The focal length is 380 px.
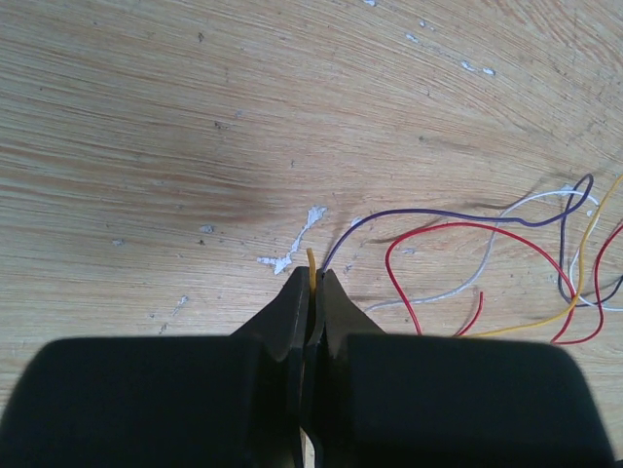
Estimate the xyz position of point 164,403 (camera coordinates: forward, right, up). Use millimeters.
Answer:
(31, -12, -14)

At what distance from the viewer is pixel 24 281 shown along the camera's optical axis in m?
0.14

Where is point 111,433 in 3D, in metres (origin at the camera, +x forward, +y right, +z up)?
(0.030, -0.016, -0.016)

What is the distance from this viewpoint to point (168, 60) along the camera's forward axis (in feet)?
0.48

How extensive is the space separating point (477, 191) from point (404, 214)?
0.05 m

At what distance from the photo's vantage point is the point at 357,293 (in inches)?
8.14

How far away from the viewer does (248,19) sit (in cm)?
15.3

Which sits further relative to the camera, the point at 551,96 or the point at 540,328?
the point at 540,328

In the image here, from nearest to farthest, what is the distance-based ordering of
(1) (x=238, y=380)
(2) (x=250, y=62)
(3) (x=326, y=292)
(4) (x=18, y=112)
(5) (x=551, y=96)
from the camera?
1. (1) (x=238, y=380)
2. (3) (x=326, y=292)
3. (4) (x=18, y=112)
4. (2) (x=250, y=62)
5. (5) (x=551, y=96)

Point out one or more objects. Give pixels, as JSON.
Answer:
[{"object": "yellow wire", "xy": [311, 259]}]

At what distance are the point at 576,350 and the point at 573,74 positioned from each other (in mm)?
212

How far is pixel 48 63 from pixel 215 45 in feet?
0.19

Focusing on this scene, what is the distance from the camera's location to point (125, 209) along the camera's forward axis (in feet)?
0.50

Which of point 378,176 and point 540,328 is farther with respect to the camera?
point 540,328

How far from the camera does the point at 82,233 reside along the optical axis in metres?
0.15

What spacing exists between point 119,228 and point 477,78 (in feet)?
0.63

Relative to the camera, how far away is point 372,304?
0.21m

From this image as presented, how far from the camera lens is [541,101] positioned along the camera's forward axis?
0.23 m
